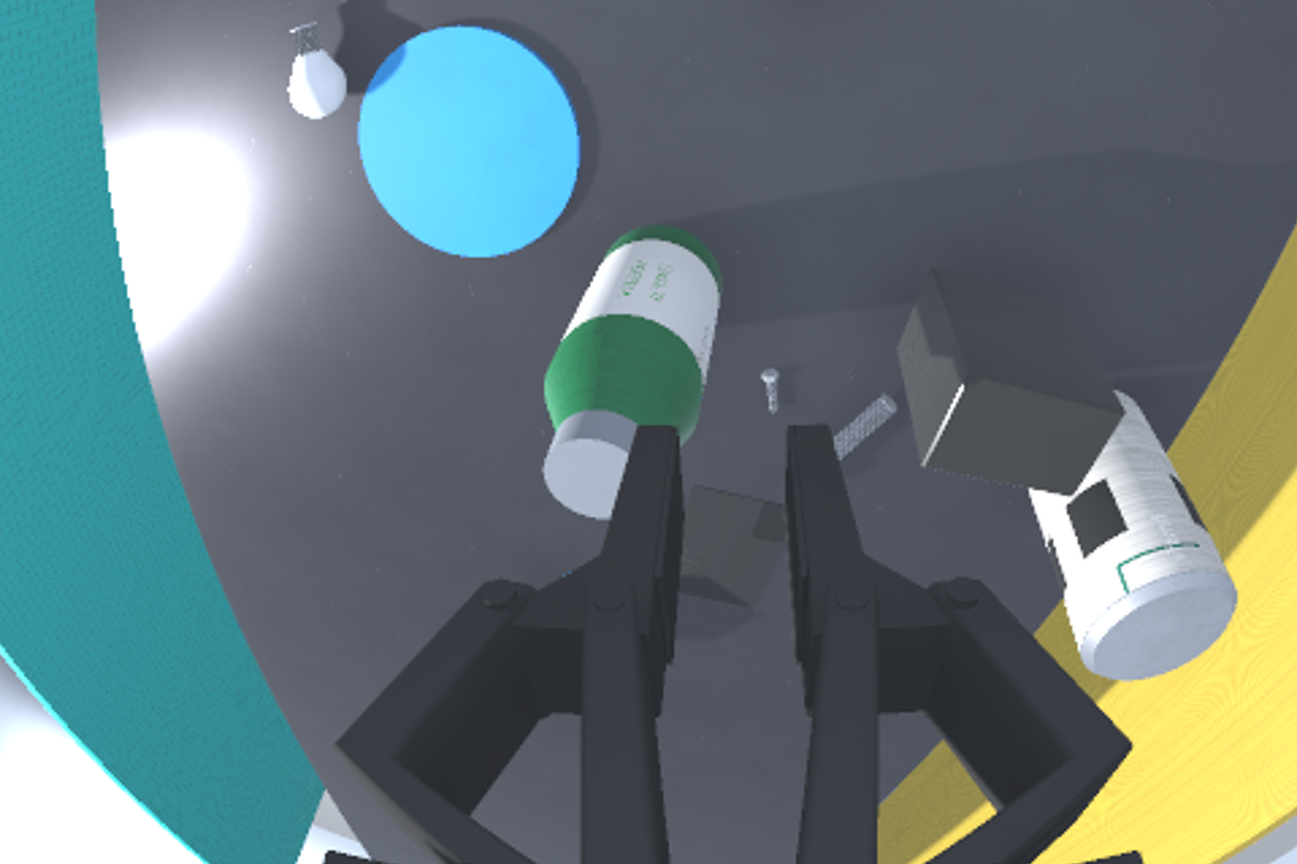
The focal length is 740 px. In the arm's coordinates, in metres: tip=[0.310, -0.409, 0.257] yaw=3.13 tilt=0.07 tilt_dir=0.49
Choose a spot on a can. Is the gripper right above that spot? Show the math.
Can: pixel (1135, 559)
Spot straight below the gripper: (764, 176)
Error right in the picture ≈ 0.139 m
Error up in the picture ≈ -0.096 m
Picture right, in the arm's axes = (cos(yaw), sin(yaw)) = (cos(3.13), sin(3.13)) = (-1.000, 0.012)
Picture up, in the arm's axes = (-sin(yaw), cos(yaw)) = (-0.012, -1.000)
Move = error right * picture right + error up * picture up = 0.139 * (-1.000, 0.012) + (-0.096) * (-0.012, -1.000) = (-0.138, 0.098) m
New position = tip + move = (0.310, -0.409) + (-0.138, 0.098) = (0.172, -0.311) m
Distance to move = sqrt((-0.138)^2 + 0.098^2) = 0.169 m
Lined up (within 0.02 m)? 0.169 >= 0.02, so no
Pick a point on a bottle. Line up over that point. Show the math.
Bottle: pixel (629, 361)
Spot straight below the gripper: (764, 176)
Error right in the picture ≈ -0.036 m
Error up in the picture ≈ -0.025 m
Picture right, in the arm's axes = (cos(yaw), sin(yaw)) = (cos(3.13), sin(3.13)) = (-1.000, 0.012)
Picture up, in the arm's axes = (-sin(yaw), cos(yaw)) = (-0.012, -1.000)
Move = error right * picture right + error up * picture up = -0.036 * (-1.000, 0.012) + (-0.025) * (-0.012, -1.000) = (0.036, 0.025) m
New position = tip + move = (0.310, -0.409) + (0.036, 0.025) = (0.346, -0.384) m
Distance to move = sqrt(0.036^2 + 0.025^2) = 0.044 m
Lined up before moving (within 0.02 m)? 0.044 >= 0.02, so no
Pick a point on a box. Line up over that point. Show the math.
Box: pixel (1003, 385)
Spot straight below the gripper: (764, 176)
Error right in the picture ≈ 0.080 m
Error up in the picture ≈ -0.040 m
Picture right, in the arm's axes = (cos(yaw), sin(yaw)) = (cos(3.13), sin(3.13)) = (-1.000, 0.012)
Picture up, in the arm's axes = (-sin(yaw), cos(yaw)) = (-0.012, -1.000)
Move = error right * picture right + error up * picture up = 0.080 * (-1.000, 0.012) + (-0.040) * (-0.012, -1.000) = (-0.080, 0.041) m
New position = tip + move = (0.310, -0.409) + (-0.080, 0.041) = (0.230, -0.368) m
Distance to move = sqrt((-0.080)^2 + 0.041^2) = 0.090 m
Lined up before moving (within 0.02 m)? 0.090 >= 0.02, so no
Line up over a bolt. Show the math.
Bolt: pixel (865, 426)
Spot straight below the gripper: (764, 176)
Error right in the picture ≈ 0.046 m
Error up in the picture ≈ -0.109 m
Picture right, in the arm's axes = (cos(yaw), sin(yaw)) = (cos(3.13), sin(3.13)) = (-1.000, 0.012)
Picture up, in the arm's axes = (-sin(yaw), cos(yaw)) = (-0.012, -1.000)
Move = error right * picture right + error up * picture up = 0.046 * (-1.000, 0.012) + (-0.109) * (-0.012, -1.000) = (-0.045, 0.110) m
New position = tip + move = (0.310, -0.409) + (-0.045, 0.110) = (0.265, -0.299) m
Distance to move = sqrt((-0.045)^2 + 0.110^2) = 0.119 m
Lined up before moving (within 0.02 m)? 0.119 >= 0.02, so no
